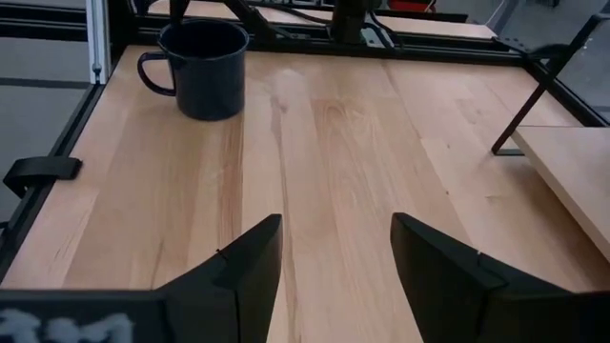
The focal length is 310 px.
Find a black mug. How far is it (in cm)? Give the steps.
Pixel: (202, 44)
Endpoints: (188, 116), (195, 20)
Size in pixels = sqrt((195 - 188)**2 + (116 - 20)**2) = 96 px
True size ~ 11.6 cm
Depth = focal length * true size / size in pixels = 310 * 11.6 / 96 = 37.5 cm
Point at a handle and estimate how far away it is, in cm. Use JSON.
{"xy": [149, 56], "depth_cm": 35.7}
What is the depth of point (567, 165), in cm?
34.7
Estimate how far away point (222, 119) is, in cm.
39.2
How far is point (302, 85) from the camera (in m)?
0.47
